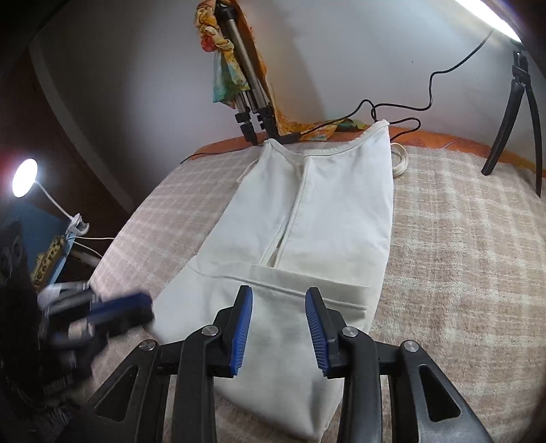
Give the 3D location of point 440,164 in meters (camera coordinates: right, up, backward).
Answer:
(0.215, 0.093, -0.198)

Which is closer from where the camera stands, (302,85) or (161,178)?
(302,85)

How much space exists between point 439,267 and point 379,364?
0.391ft

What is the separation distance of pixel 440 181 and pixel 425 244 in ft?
0.323

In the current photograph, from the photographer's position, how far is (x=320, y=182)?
0.687 feet

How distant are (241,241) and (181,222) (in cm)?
14.5

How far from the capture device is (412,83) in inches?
8.24

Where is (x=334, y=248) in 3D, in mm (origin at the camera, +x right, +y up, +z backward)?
(50, -11, -170)

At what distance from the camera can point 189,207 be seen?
0.323 m

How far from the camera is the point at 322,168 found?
0.216 metres

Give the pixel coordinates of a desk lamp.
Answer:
(24, 177)

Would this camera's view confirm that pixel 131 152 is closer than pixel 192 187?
No

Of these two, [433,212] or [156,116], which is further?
[156,116]

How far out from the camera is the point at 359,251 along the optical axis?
160mm

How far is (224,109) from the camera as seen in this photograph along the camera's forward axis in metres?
0.426

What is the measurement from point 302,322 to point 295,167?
0.628ft

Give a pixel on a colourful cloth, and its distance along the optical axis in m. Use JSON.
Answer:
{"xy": [239, 85], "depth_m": 0.287}

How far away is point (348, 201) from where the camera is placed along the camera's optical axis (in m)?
0.188

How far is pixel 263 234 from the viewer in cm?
21.0

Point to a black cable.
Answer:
(409, 109)
